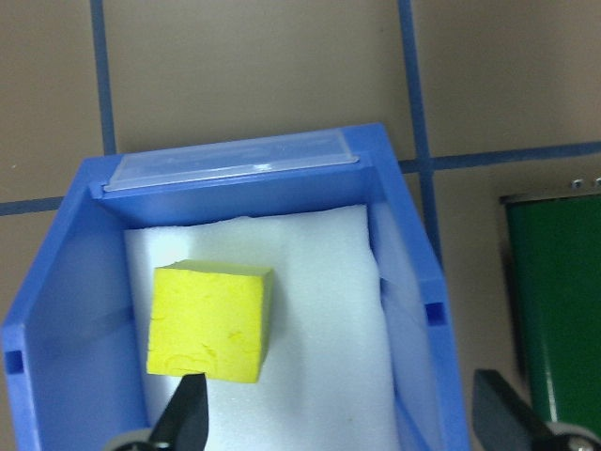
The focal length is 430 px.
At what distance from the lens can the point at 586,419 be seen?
25.3 centimetres

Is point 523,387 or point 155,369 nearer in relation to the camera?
point 155,369

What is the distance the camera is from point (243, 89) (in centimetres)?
33.3

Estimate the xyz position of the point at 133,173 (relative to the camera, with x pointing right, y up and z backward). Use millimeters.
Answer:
(-107, 33, -272)

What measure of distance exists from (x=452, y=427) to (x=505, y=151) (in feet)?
0.701

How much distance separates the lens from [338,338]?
0.972 feet

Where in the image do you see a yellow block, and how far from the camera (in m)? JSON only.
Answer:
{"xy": [211, 320], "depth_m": 0.238}

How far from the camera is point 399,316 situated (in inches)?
9.72

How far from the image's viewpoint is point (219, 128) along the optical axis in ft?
1.092

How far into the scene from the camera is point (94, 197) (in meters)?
0.267

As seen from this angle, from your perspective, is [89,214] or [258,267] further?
[258,267]

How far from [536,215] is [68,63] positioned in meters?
0.353

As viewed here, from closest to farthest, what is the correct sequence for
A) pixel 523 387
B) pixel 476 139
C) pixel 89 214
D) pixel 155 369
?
pixel 155 369
pixel 89 214
pixel 523 387
pixel 476 139

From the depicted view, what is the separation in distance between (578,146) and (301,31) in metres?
0.225

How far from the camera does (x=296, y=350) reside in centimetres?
29.7

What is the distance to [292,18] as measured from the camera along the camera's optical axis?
0.332m

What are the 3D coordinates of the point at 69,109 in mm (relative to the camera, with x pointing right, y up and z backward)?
(-183, 91, -338)

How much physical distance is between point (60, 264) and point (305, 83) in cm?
21.0
